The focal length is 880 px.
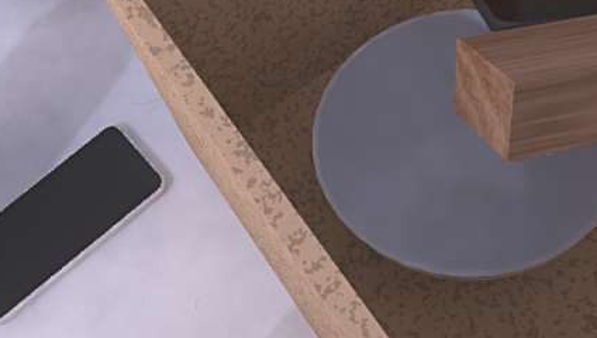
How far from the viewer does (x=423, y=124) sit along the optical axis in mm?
575

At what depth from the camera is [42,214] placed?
593 mm

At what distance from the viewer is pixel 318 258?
318 millimetres

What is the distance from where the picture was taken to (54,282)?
57.3 cm

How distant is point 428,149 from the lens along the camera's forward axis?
56.9 centimetres

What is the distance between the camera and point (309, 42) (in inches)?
22.71

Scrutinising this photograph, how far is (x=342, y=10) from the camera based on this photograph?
1.874ft

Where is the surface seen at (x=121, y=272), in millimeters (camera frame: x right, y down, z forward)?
(-116, 68, 573)

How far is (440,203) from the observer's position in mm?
551

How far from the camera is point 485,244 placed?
0.532 metres
